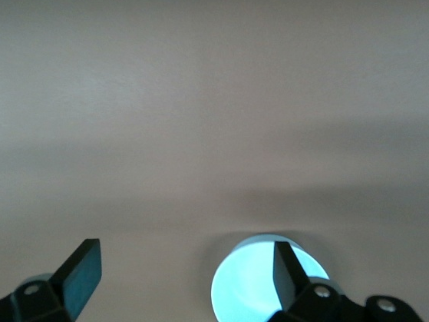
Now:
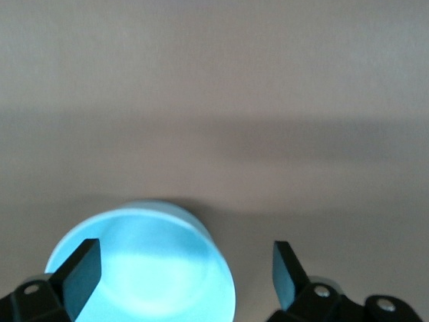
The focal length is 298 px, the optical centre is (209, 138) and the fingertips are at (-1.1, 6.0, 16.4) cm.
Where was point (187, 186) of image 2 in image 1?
[291, 221]
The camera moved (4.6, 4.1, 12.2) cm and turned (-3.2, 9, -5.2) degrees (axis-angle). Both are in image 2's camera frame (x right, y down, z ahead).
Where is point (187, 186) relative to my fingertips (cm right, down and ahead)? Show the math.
In image 1: (291, 221)
Lens distortion: small
With the camera's turn undone = (291, 221) rotated by (3.2, -9, 5.2) degrees = (235, 206)
Parallax in x = 235 - 187 = 48 px
Pixels from centre = 235 - 209 = 26 px
Depth = (focal length * move right - pixels from centre * move ahead) / parallax = (298 * 4.6 - 26 * 12.2) / 48 = (1370.8 - 317.2) / 48 = 1053.6 / 48 = 21.9 cm
Right of the camera = (x - centre x) * depth / focal length = (187 - 209) * 21.9 / 298 = -1.6 cm
Down from the camera = (y - centre y) * depth / focal length = (186 - 138) * 21.9 / 298 = 3.5 cm
Offset = (right, down, depth) - fingertips = (-1.6, 3.5, 21.9) - (-1.1, 6.0, 16.4) = (-0.5, -2.5, 5.5) cm
Between the fingers? no
